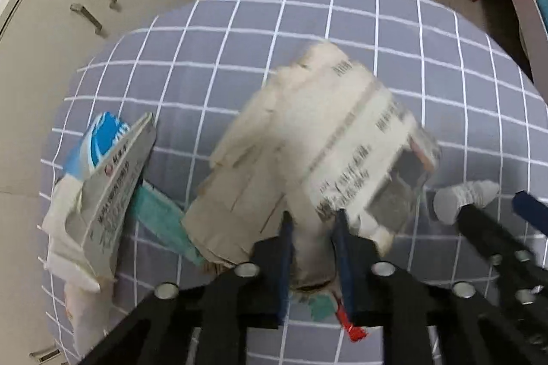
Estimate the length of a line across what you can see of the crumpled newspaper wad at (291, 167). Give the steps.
True size ≈ 11.2 cm
Endpoints: (232, 121), (391, 245)
Apparent size = √((391 - 232)² + (245 - 121)²) = 202 px
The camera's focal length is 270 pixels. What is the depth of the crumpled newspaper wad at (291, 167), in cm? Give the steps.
Distance = focal length · true size / apparent size = 270 · 11.2 / 202 = 15.0 cm
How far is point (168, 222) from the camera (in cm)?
15.7
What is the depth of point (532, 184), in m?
0.173
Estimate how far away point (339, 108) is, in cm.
14.3
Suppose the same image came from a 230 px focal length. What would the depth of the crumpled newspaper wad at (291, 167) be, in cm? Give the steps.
Distance = focal length · true size / apparent size = 230 · 11.2 / 202 = 12.8 cm
